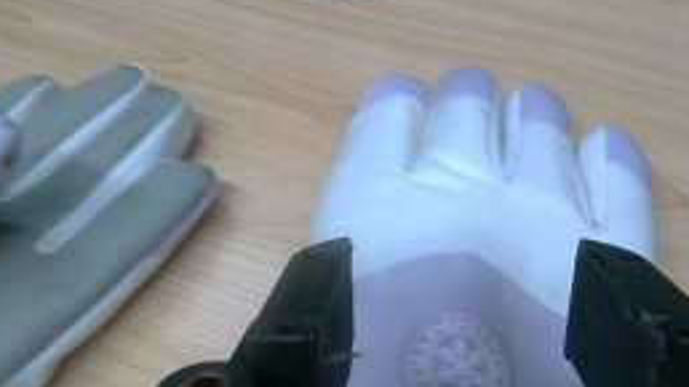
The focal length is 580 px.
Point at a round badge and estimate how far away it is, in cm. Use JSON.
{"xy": [457, 374], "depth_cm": 12.2}
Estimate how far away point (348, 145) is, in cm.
20.4
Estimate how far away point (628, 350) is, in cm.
7.8
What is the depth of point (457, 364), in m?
0.124
